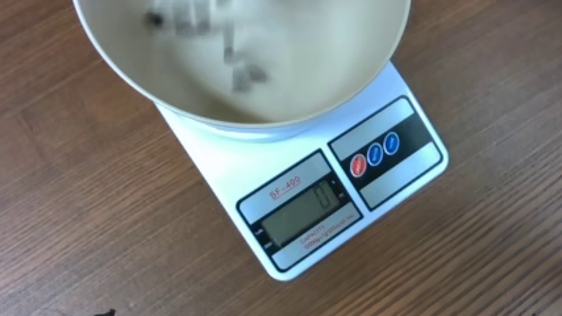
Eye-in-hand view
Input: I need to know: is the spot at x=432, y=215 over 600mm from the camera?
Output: no
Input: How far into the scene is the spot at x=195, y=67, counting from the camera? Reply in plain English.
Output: The spot at x=195, y=67 is at a depth of 277mm.
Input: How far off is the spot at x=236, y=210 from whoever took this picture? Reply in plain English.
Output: The camera sees the spot at x=236, y=210 at a depth of 277mm.
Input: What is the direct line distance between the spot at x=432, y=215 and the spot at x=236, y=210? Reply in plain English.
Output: The vector from the spot at x=432, y=215 to the spot at x=236, y=210 has a length of 142mm.
